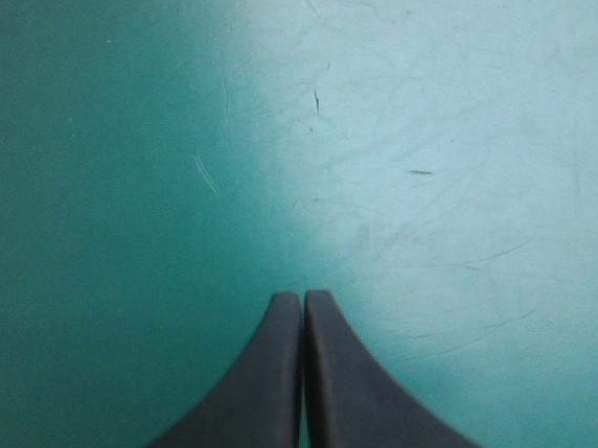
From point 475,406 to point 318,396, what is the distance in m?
0.143

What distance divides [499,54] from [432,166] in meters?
0.056

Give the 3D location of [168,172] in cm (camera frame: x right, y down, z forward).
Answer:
(-5.4, -2.1, 21.2)

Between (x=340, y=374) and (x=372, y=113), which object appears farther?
(x=372, y=113)

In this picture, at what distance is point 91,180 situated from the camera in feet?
0.696

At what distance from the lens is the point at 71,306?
0.208 metres

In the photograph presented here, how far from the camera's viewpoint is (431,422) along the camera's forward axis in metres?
0.070

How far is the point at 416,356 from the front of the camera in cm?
20.6

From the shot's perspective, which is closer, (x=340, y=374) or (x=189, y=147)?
(x=340, y=374)

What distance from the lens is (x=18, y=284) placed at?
209mm

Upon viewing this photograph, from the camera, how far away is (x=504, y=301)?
0.207 metres

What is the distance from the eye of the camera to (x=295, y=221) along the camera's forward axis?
0.691 ft

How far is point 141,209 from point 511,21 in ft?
0.568

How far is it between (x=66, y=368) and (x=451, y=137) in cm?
17.9

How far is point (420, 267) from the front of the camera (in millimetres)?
209

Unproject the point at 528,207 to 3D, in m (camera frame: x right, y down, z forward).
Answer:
(0.092, -0.007, 0.209)

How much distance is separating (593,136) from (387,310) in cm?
11.0

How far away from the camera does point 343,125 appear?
213 mm

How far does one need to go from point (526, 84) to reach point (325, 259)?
0.111 meters

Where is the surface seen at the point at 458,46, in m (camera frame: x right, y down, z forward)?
(0.067, -0.075, 0.215)

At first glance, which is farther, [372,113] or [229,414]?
[372,113]
